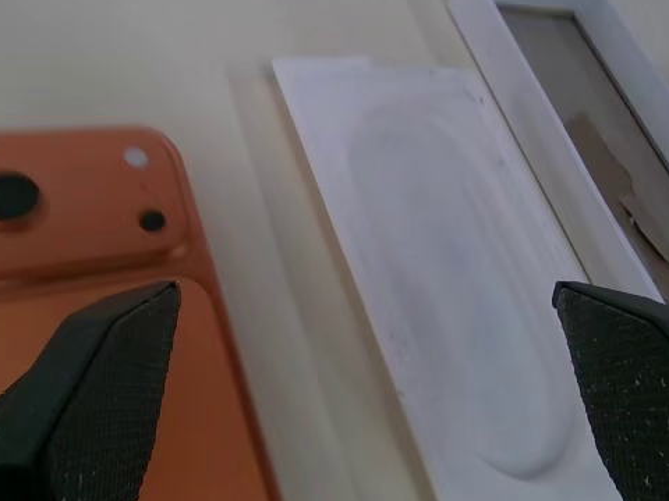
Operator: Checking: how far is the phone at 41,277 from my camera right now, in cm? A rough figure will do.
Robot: It's roughly 13 centimetres from the lens.
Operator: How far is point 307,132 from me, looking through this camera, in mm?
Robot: Close to 211 millimetres.
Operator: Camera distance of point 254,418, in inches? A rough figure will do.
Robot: Depth: 6 inches.
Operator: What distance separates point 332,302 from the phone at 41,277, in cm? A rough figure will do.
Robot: 9 centimetres
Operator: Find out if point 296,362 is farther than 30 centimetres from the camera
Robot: No
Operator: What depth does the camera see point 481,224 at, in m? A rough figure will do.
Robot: 0.22 metres or so.
